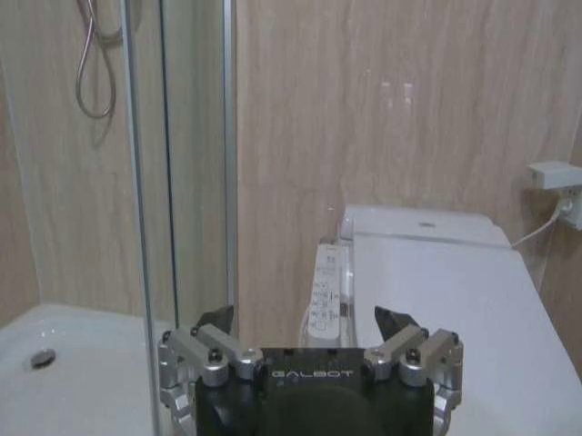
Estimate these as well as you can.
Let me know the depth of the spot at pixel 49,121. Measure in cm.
114.0 cm
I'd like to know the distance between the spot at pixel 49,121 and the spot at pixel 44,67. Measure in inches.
5.8 in
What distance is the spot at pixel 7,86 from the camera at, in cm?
112.3 cm
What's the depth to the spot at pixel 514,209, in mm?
971 mm
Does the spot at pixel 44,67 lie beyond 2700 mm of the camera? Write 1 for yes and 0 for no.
0
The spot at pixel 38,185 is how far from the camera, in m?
1.203 m
